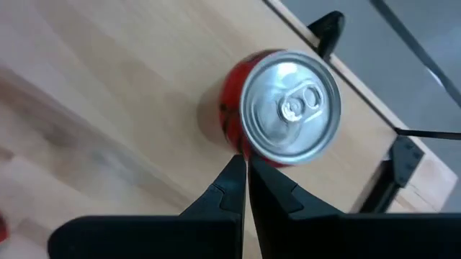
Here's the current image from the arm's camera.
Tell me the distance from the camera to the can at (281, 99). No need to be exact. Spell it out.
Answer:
four inches
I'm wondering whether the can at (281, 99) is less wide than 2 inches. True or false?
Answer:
false
